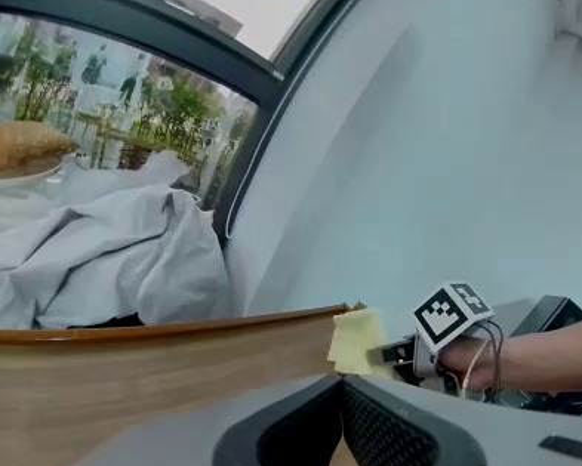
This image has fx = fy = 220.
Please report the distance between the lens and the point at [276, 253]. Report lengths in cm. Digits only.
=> 52.3
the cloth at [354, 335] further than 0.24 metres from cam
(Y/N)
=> Y.
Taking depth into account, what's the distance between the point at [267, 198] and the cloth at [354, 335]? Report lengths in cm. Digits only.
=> 38.3
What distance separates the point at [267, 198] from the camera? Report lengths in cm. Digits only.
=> 57.2
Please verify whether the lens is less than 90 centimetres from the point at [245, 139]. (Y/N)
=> Y.
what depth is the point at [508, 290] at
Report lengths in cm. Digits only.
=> 74.4
